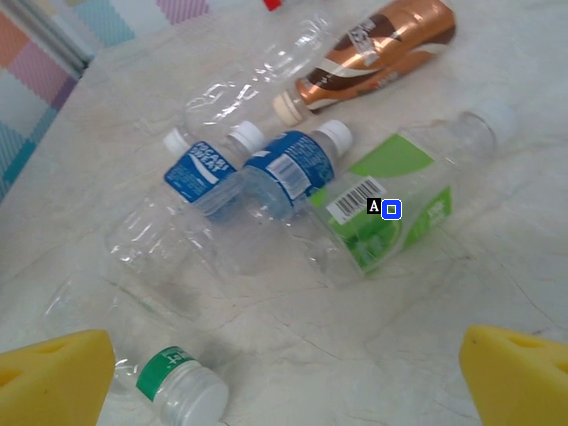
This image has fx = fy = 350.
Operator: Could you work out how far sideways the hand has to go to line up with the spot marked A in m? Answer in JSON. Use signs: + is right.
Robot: {"right_m": 0.063}
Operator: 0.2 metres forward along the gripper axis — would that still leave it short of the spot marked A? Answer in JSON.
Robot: {"estimate": false}
